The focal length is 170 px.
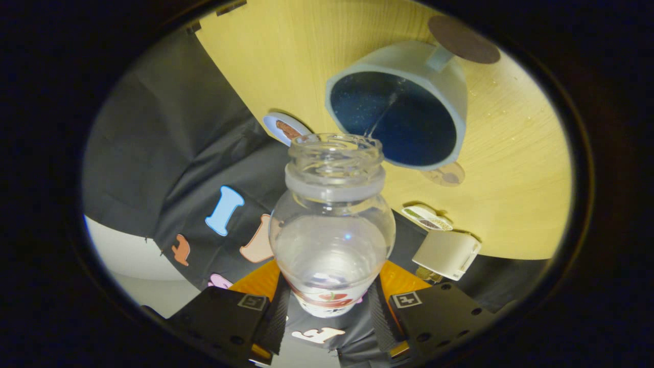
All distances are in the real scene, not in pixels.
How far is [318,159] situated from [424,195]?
389 mm

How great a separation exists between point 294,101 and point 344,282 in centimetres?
35.3

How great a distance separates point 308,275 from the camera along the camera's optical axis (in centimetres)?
7.5

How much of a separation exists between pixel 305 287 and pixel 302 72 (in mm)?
294

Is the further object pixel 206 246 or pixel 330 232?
pixel 206 246

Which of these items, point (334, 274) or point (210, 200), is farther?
point (210, 200)

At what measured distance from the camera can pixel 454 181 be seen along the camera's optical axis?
0.794 feet

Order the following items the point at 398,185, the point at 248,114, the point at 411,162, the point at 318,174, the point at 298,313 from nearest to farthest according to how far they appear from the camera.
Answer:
the point at 318,174, the point at 411,162, the point at 398,185, the point at 298,313, the point at 248,114

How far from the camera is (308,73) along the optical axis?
19.1cm

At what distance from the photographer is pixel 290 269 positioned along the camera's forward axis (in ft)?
0.26

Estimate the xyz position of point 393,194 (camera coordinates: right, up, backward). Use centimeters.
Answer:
(19.5, -1.4, -50.4)

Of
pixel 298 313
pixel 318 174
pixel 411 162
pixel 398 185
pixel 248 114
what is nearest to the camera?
pixel 318 174

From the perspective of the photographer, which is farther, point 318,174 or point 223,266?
point 223,266

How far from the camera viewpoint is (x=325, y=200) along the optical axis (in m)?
0.07

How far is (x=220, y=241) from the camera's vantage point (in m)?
0.75

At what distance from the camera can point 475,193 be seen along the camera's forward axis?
22.0 centimetres

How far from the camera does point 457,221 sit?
371 mm

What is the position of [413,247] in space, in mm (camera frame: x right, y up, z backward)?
(413, -331, -730)

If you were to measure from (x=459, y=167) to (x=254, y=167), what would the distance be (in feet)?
2.75

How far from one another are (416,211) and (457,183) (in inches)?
10.01

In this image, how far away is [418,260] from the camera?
468 millimetres

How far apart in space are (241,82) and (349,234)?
17.45 inches

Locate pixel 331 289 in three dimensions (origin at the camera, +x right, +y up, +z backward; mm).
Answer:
(0, -61, -75)
